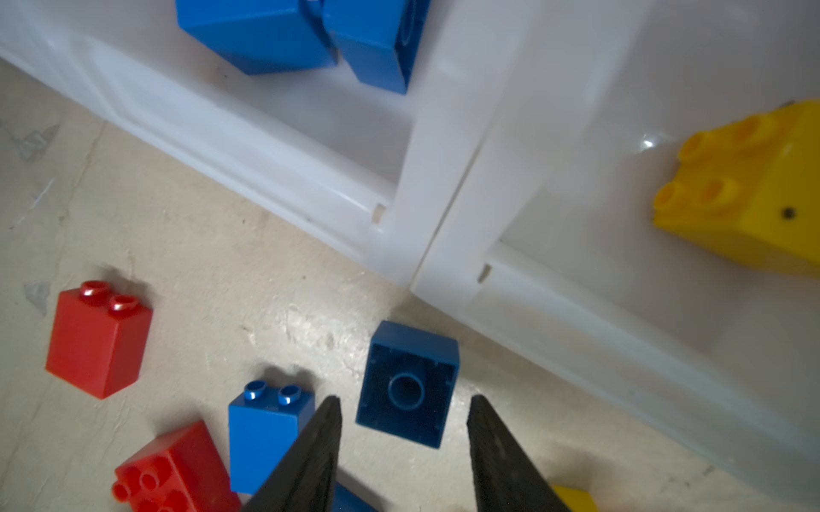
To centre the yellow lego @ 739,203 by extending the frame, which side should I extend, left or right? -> Right.
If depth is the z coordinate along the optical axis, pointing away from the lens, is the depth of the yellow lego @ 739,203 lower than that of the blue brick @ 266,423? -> Yes.
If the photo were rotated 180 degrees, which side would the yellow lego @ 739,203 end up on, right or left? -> Left.
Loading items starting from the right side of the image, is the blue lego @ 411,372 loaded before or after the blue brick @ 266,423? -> Before.
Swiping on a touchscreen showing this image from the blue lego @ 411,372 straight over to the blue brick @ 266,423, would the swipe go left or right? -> Left.
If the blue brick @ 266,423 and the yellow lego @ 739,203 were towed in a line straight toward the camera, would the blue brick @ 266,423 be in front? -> No.
